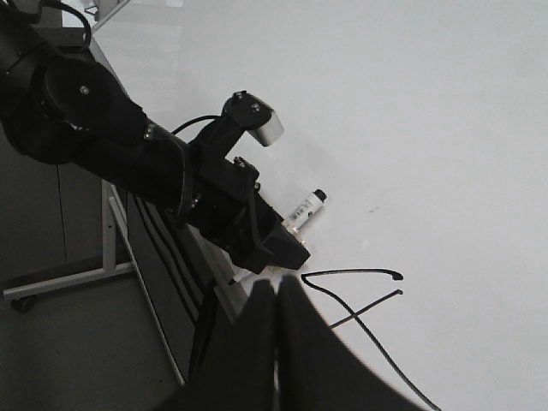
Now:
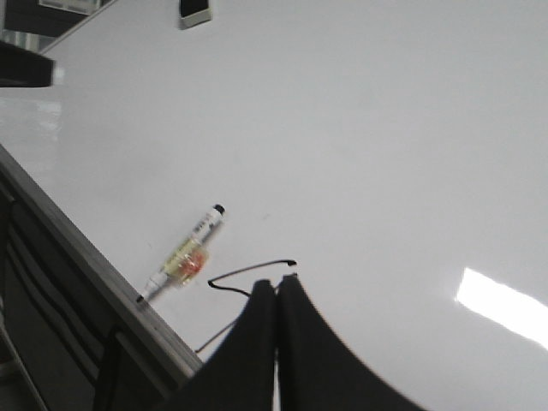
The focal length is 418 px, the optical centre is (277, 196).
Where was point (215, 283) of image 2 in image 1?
[308, 279]
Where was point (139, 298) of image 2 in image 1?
[232, 281]
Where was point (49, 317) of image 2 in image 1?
[160, 250]
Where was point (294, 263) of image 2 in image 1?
[400, 277]
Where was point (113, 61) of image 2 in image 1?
out of view
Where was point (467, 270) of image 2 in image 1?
out of view
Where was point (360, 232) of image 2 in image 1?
[489, 255]
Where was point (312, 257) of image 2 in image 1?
[422, 274]
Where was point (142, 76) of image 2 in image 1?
[256, 16]
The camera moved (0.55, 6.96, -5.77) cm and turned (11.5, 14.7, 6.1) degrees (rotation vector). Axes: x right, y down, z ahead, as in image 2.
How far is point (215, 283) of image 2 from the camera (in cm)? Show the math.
Match in image 1: (308, 279)
Lens distortion: small
Without the rotation = (308, 279) rotated by (-11.5, -14.7, -6.1) degrees = (212, 375)
Disparity in y = 375 - 283 = 92 px
Pixels from centre = 375 - 196 = 179 px
Depth = (focal length * move down - pixels from centre * move ahead) / disparity = (418 * 6.96 - 179 * (-5.77)) / 92 = (2909.28 - (-1032.83)) / 92 = 3942.11 / 92 = 42.8 cm
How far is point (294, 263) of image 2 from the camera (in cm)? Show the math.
Match in image 1: (400, 277)
Lens distortion: small
Without the rotation = (400, 277) rotated by (-11.5, -14.7, -6.1) degrees = (305, 355)
Disparity in y = 355 - 263 = 92 px
Pixels from centre = 355 - 196 = 159 px
Depth = (focal length * move down - pixels from centre * move ahead) / disparity = (418 * 6.96 - 159 * (-5.77)) / 92 = (2909.28 - (-917.43)) / 92 = 3826.71 / 92 = 41.6 cm
